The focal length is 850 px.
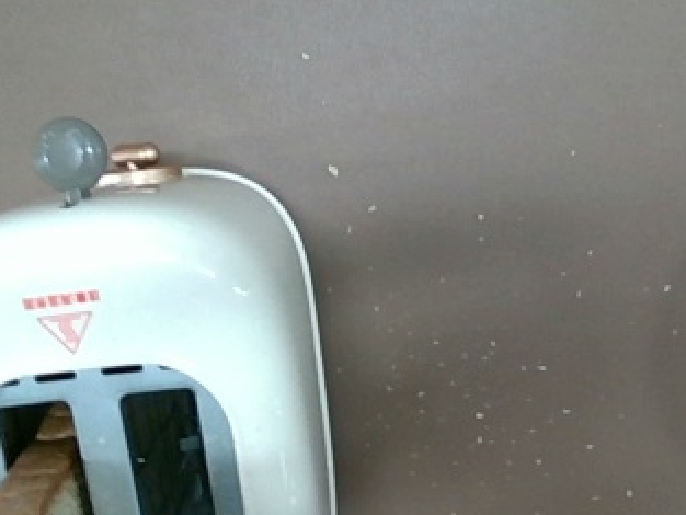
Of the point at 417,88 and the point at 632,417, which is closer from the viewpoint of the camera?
the point at 417,88

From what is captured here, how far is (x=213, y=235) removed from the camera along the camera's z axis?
273mm

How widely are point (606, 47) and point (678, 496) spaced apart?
0.24m

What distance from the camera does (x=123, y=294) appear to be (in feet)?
0.87

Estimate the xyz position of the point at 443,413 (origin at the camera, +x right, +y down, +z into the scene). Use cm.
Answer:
(5.3, 8.3, 44.3)

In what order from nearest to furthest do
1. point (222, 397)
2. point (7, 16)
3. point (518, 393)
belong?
point (222, 397)
point (7, 16)
point (518, 393)

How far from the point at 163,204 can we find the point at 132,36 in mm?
165

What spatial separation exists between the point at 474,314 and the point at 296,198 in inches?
4.24

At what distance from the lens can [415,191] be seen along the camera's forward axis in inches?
16.78

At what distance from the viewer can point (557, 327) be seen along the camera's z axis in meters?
0.44

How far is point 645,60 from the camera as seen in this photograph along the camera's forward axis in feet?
1.37

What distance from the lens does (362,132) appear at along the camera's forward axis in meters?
0.42

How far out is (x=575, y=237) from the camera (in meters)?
0.43

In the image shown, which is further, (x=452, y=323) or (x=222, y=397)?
(x=452, y=323)

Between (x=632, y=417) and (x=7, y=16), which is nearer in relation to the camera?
(x=7, y=16)

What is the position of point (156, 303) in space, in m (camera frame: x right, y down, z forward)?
(-0.058, 0.015, 0.265)

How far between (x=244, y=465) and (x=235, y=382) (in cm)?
2.9

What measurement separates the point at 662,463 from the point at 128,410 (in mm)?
304

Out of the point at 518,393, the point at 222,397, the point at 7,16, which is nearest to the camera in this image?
the point at 222,397

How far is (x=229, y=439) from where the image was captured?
275 millimetres

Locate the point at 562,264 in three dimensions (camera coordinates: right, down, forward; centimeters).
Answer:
(11.1, 0.4, 43.3)

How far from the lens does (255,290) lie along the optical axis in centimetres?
27.3

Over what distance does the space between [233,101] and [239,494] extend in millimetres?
208
